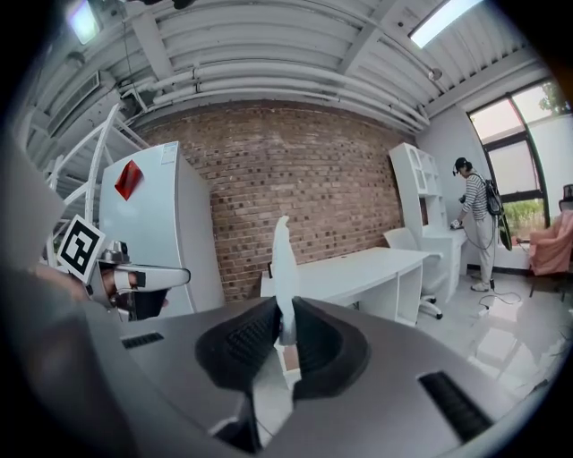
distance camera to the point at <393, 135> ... 159 centimeters
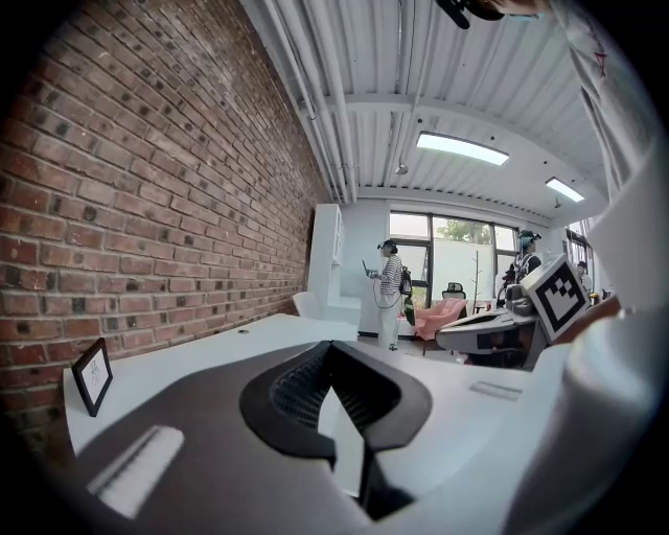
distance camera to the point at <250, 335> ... 70 centimeters
